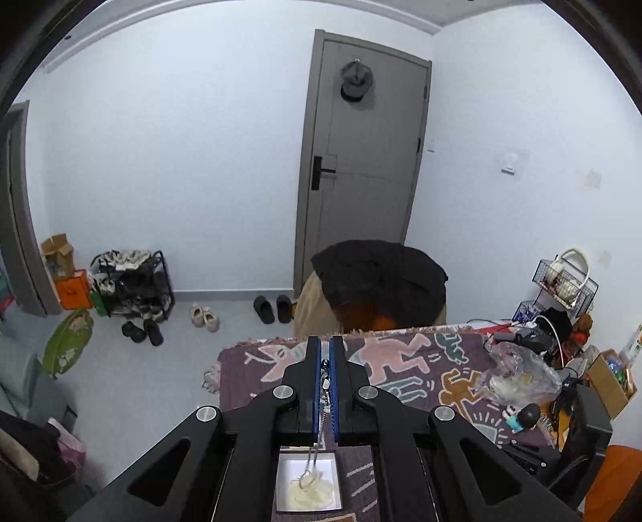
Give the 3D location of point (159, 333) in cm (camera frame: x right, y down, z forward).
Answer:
(-115.2, 38.1, 143.1)

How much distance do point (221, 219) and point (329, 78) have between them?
1.198 meters

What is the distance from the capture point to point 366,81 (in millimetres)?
1149

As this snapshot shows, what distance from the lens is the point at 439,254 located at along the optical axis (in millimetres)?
1514

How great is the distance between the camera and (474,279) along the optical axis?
1.201m

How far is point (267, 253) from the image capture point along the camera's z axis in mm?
1790

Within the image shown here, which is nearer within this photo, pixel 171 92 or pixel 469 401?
pixel 469 401

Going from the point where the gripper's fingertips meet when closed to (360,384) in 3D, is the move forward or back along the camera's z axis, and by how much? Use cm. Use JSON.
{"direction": "back", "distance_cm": 4.6}

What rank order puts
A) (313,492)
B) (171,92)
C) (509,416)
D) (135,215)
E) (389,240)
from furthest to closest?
(389,240) > (135,215) > (171,92) > (509,416) > (313,492)

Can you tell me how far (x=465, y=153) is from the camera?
45.56 inches

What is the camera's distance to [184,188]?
4.554 ft

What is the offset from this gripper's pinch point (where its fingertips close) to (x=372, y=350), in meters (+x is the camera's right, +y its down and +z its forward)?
(0.127, 0.148, 0.479)

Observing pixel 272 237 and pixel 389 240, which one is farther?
pixel 389 240

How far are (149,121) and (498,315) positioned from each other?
237.1cm

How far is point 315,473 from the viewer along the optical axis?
0.344 meters

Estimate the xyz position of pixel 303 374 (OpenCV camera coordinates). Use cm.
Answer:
(-0.7, 3.6, 8.9)

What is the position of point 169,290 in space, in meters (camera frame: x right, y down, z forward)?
(-1.225, 0.093, 1.706)

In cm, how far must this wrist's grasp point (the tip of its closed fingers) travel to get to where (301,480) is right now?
37.8

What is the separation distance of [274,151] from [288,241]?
657 millimetres

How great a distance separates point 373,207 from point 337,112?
0.750 metres

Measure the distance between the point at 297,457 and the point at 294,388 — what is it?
389 mm

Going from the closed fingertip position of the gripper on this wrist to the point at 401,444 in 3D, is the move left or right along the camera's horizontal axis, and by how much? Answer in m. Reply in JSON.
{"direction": "right", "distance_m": 0.022}

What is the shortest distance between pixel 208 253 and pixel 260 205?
521 mm

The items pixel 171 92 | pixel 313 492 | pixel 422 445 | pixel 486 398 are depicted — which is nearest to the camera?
pixel 422 445

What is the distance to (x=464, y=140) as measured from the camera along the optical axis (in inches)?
44.88

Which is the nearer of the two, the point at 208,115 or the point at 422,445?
the point at 422,445

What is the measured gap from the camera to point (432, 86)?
126.5cm
